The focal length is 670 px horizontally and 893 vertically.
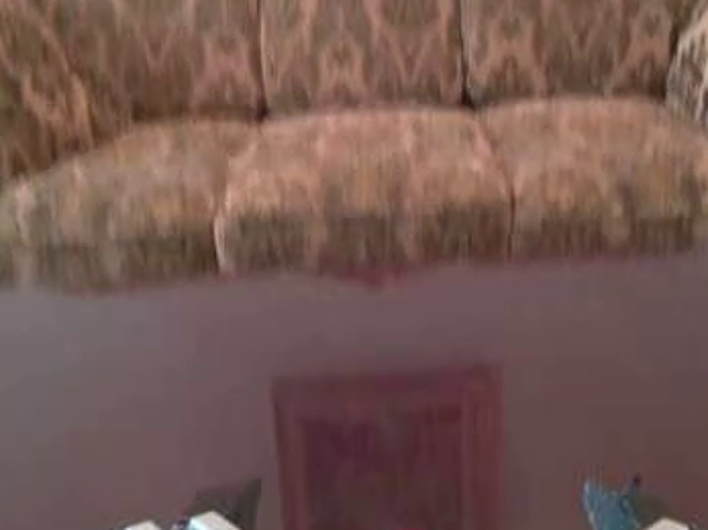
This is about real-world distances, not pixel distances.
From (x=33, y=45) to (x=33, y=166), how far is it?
9.76 inches

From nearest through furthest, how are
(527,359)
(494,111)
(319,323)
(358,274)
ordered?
1. (527,359)
2. (319,323)
3. (358,274)
4. (494,111)

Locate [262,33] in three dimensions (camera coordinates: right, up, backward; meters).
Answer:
(-0.238, 0.454, -1.759)

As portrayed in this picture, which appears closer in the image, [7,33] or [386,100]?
[7,33]

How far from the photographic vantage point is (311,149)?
4.762ft

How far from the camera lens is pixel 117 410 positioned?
663mm

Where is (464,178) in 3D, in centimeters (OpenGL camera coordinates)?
(21.1, 12.4, -126.3)

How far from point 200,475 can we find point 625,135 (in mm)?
1169

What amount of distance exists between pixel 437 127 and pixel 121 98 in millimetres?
834

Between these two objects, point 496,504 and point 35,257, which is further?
point 35,257

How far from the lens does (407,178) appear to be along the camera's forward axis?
1.264m

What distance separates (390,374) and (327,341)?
0.324ft

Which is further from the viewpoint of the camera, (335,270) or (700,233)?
(700,233)

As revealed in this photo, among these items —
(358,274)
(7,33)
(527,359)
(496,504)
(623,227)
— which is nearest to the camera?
(496,504)

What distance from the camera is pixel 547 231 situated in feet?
3.956

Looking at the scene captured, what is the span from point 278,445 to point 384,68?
1.251m

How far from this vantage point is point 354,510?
0.525 m

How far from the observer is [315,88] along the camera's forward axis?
5.748ft

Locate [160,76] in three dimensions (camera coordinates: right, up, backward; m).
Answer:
(-0.503, 0.369, -1.760)

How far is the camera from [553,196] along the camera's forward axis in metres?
1.226

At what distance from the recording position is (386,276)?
869mm

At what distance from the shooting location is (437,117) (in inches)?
64.21

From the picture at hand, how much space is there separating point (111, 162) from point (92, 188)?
5.32 inches
